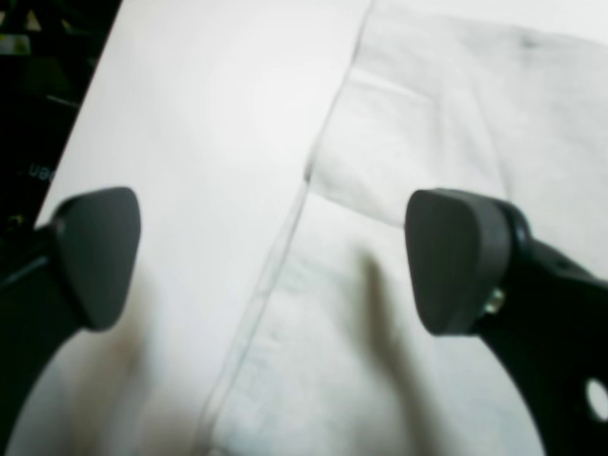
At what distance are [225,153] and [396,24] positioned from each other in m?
0.112

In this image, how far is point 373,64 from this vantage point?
182mm

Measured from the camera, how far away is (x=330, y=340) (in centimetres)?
16.6

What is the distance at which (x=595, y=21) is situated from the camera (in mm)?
164

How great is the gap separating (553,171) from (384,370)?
11.4 centimetres

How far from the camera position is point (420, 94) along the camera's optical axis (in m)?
0.175

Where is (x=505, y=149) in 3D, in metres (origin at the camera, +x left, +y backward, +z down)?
(-0.090, -0.163, -0.036)

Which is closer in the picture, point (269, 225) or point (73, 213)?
point (73, 213)

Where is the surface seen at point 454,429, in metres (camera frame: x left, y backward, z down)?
(-0.063, -0.150, 0.085)

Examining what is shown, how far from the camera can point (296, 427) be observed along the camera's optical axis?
6.25 inches

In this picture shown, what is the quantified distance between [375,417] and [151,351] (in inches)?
4.69

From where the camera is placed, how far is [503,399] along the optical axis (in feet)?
0.484

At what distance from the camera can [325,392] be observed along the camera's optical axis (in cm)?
16.0

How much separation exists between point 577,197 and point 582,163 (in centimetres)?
1.5

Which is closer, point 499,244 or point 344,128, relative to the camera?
point 499,244

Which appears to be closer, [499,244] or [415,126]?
[499,244]

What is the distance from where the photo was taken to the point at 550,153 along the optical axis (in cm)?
15.9

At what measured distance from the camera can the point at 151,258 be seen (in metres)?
0.190

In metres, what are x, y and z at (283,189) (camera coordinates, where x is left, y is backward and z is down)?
(0.011, -0.181, -0.020)

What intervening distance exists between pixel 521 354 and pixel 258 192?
0.139 metres

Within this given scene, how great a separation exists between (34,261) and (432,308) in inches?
3.33
